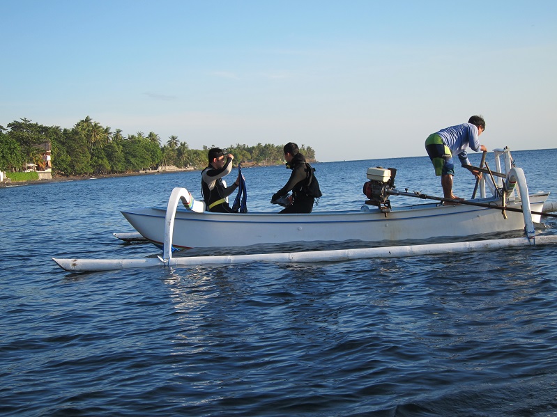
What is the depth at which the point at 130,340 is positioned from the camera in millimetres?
5826

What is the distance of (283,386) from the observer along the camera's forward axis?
4.45 metres

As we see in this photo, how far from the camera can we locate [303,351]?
518 centimetres

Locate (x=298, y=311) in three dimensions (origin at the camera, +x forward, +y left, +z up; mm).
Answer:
(6575, -222, -1174)

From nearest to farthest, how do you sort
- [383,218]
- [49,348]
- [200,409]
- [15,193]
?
1. [200,409]
2. [49,348]
3. [383,218]
4. [15,193]

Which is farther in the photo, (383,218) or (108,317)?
(383,218)

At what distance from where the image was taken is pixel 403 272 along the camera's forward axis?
27.3 ft

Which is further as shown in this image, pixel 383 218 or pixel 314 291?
pixel 383 218

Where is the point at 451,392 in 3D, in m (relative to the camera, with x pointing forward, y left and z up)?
(4.14, -1.24, -1.32)

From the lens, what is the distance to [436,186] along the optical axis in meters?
34.4

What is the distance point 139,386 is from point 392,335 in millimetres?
2363

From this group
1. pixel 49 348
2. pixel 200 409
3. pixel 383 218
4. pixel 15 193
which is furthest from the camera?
pixel 15 193

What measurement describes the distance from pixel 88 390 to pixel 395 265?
17.7ft

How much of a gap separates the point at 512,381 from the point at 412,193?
5612 millimetres

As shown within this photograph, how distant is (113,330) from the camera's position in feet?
20.5

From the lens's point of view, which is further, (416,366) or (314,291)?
(314,291)

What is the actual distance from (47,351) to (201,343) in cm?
152

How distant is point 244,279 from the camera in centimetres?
841

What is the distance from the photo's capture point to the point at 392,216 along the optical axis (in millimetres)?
9983

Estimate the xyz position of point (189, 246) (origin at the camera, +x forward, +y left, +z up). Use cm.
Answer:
(1029, 158, -68)

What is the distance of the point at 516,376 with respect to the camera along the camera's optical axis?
4343 mm

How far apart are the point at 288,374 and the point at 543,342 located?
7.38 ft

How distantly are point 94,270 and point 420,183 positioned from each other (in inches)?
1339
